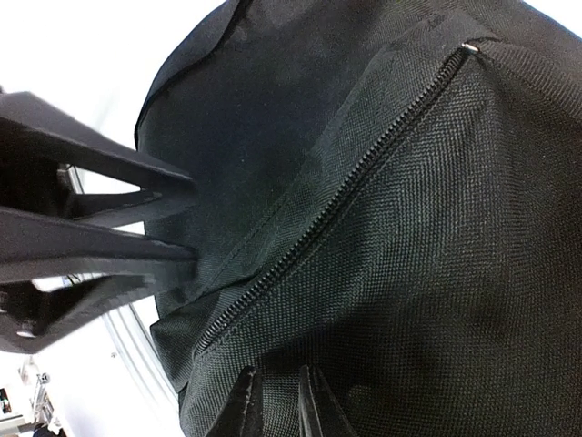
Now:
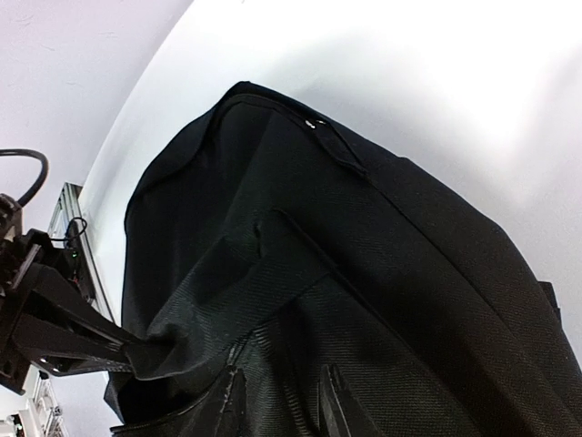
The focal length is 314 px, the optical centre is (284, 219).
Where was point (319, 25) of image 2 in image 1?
out of view
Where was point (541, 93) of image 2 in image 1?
out of view
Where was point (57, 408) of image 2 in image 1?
[44, 375]
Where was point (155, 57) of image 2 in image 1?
out of view
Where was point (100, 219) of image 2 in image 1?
hidden
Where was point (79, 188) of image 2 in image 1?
hidden
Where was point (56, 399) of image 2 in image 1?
[43, 365]
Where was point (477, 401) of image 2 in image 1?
on the gripper
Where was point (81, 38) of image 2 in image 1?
out of view
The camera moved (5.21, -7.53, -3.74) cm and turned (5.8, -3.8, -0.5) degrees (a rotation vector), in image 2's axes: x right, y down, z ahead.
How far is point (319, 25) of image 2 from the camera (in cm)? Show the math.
In image 1: out of view, so can't triangulate
Estimated depth ≈ 30.1 cm
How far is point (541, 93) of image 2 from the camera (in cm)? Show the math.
In image 1: out of view, so can't triangulate
Estimated depth ≈ 17.6 cm
